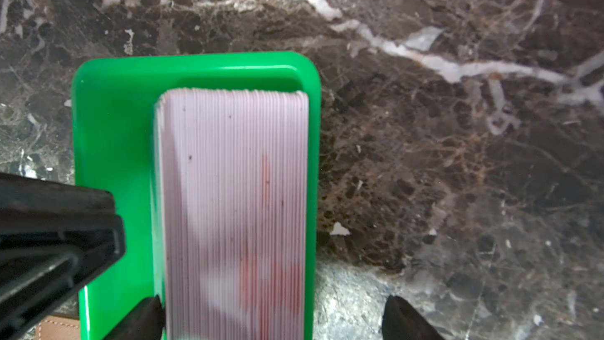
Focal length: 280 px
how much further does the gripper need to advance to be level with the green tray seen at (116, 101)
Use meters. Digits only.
0.051

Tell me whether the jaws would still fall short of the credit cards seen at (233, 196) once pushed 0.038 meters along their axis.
Nope

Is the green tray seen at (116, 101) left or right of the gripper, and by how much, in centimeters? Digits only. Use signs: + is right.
-6.2

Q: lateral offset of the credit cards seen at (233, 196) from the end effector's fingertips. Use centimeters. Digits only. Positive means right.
-1.1

